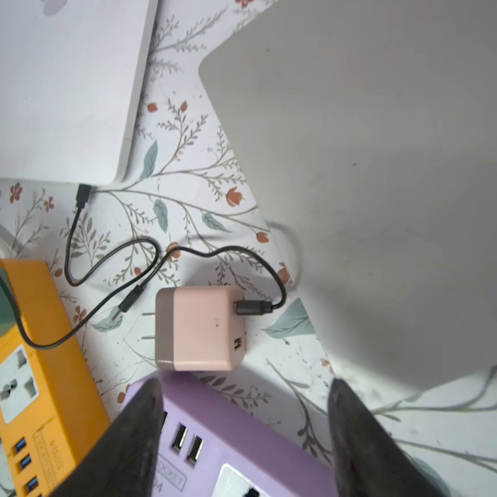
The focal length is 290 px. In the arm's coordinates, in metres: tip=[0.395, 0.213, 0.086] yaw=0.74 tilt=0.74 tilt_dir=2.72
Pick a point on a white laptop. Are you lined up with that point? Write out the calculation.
White laptop: pixel (51, 96)
Spot straight below the gripper: (290, 358)
Offset right in the image: about -0.191 m
Offset up in the image: about 0.180 m
Image right, in the arm's axes = (cos(yaw), sin(yaw)) = (cos(0.74), sin(0.74)) = (0.738, 0.674)
Image up, in the arm's axes = (-sin(yaw), cos(yaw)) = (-0.674, 0.738)
Move = offset right * image right + offset up * image up = -0.191 * (0.738, 0.674) + 0.180 * (-0.674, 0.738) = (-0.262, 0.004) m
New position = tip + move = (0.395, 0.213) + (-0.262, 0.004) = (0.133, 0.217) m
Length of the move = sqrt((-0.262)^2 + 0.004^2) = 0.262 m
Lined up (within 0.02 m)? 0.262 >= 0.02, so no
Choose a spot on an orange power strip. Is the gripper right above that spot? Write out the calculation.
Orange power strip: pixel (51, 415)
Spot straight below the gripper: (290, 358)
Offset right in the image: about -0.137 m
Offset up in the image: about -0.035 m
Image right, in the arm's axes = (cos(yaw), sin(yaw)) = (cos(0.74), sin(0.74)) = (0.738, 0.674)
Image up, in the arm's axes = (-sin(yaw), cos(yaw)) = (-0.674, 0.738)
Move = offset right * image right + offset up * image up = -0.137 * (0.738, 0.674) + (-0.035) * (-0.674, 0.738) = (-0.078, -0.118) m
New position = tip + move = (0.395, 0.213) + (-0.078, -0.118) = (0.317, 0.095) m
Length of the move = sqrt((-0.078)^2 + (-0.118)^2) = 0.141 m
Lined up (within 0.02 m)? 0.141 >= 0.02, so no
